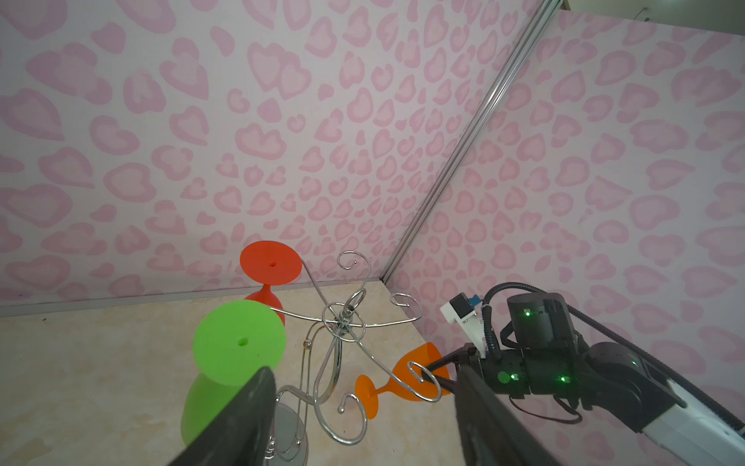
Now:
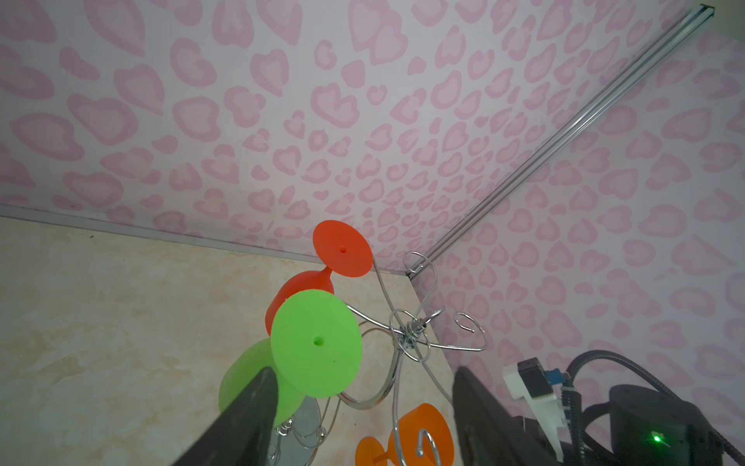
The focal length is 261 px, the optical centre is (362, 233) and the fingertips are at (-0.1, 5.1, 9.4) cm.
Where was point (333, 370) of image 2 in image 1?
[257, 362]
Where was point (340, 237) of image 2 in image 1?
[268, 253]
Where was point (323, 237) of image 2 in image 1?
[250, 258]
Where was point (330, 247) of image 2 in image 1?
[259, 265]
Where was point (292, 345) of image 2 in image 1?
[216, 352]
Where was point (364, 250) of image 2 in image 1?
[293, 259]
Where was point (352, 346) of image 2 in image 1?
[274, 338]
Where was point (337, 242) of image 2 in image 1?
[266, 259]
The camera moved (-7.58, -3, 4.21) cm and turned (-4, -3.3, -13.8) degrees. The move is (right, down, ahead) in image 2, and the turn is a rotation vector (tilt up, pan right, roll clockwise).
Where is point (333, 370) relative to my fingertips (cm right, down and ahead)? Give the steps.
Match in image 1: (257, 362)
Lens distortion: small
Corrected for the turn = (257, 362) rotated by (4, 3.3, 13.8) degrees = (253, 312)
Disparity in x = 253 - 333 = -80 px
Pixels from centre = 253 - 362 = -109 px
Depth = (focal length * move right - pixels from centre * move ahead) / disparity = (261 * (-7.58) - (-109) * 4.21) / (-80) = (-1978.38 - (-458.89)) / (-80) = -1519.49 / (-80) = 19.0 cm
Right of the camera: about -2.1 cm
Down from the camera: about 9.3 cm
Offset = (right, down, depth) - fingertips = (-2.1, 9.3, 19.0) - (-0.1, 5.1, 9.4) = (-2.0, 4.2, 9.6) cm
Between the fingers? no
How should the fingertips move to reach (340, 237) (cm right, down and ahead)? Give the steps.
Match in image 1: (268, 253)
Lens distortion: small
Corrected for the turn = (268, 253) rotated by (4, 3.3, 13.8) degrees = (285, 214)
Disparity in x = 285 - 340 = -55 px
Pixels from centre = 285 - 362 = -77 px
Depth = (focal length * move right - pixels from centre * move ahead) / disparity = (261 * (-7.58) - (-77) * 4.21) / (-55) = (-1978.38 - (-324.17)) / (-55) = -1654.21 / (-55) = 30.1 cm
Right of the camera = (x - centre x) * depth / focal length = (340 - 362) * 30.1 / 261 = -2.5 cm
Down from the camera = (y - centre y) * depth / focal length = (237 - 233) * 30.1 / 261 = 0.5 cm
Offset = (right, down, depth) - fingertips = (-2.5, 0.5, 30.1) - (-0.1, 5.1, 9.4) = (-2.4, -4.6, 20.7) cm
Between the fingers? no
